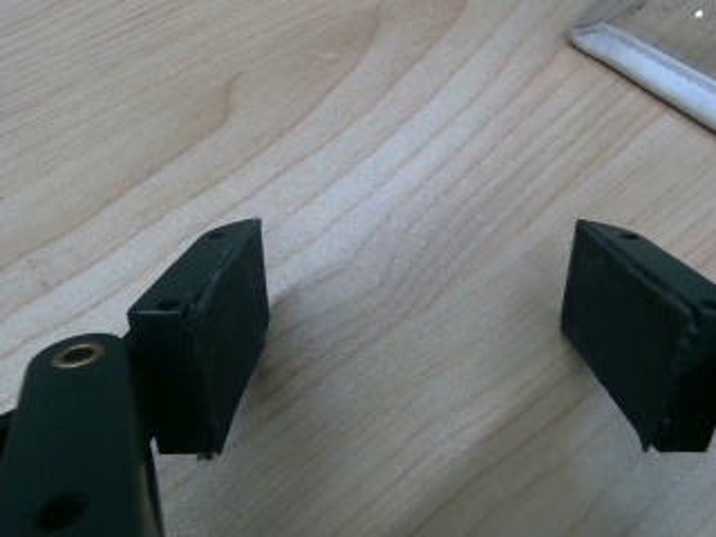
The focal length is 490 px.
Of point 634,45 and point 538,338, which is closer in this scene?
point 538,338

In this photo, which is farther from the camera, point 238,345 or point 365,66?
point 365,66

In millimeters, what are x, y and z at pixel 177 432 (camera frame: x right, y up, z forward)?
(-26, -24, 72)

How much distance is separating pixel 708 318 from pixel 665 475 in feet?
0.15

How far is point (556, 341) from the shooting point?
4.00 inches

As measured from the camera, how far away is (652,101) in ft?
0.43

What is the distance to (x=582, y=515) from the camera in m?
0.09

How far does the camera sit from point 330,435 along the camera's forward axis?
3.75 inches

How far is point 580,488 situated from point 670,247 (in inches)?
2.37

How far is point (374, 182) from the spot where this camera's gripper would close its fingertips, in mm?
23

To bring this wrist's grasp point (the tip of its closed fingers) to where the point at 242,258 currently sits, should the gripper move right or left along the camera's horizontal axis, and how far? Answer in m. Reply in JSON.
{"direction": "left", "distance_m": 0.031}

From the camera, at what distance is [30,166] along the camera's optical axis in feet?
0.42

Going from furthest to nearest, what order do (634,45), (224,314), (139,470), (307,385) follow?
1. (634,45)
2. (307,385)
3. (224,314)
4. (139,470)

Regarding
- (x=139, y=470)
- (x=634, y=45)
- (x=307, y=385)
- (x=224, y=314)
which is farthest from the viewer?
(x=634, y=45)

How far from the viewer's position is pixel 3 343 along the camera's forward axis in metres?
0.11

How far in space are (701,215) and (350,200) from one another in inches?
3.39

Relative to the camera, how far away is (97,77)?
14.0cm

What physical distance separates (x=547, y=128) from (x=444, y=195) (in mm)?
36

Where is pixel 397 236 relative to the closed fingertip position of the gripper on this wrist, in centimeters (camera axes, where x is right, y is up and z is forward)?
(-0.1, 0.3, 0.7)

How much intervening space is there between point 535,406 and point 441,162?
2.48 inches

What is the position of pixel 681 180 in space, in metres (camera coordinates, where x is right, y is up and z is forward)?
(0.082, 0.022, 0.118)

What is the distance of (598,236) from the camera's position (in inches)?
3.27

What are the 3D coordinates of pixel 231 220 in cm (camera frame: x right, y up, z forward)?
(-3.0, 1.2, 11.8)

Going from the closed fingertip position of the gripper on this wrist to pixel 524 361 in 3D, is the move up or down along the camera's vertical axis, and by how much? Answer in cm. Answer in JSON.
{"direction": "down", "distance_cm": 2.4}

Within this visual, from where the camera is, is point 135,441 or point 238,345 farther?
point 238,345

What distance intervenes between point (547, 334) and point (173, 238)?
8.8cm

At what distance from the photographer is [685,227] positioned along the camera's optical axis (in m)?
0.11
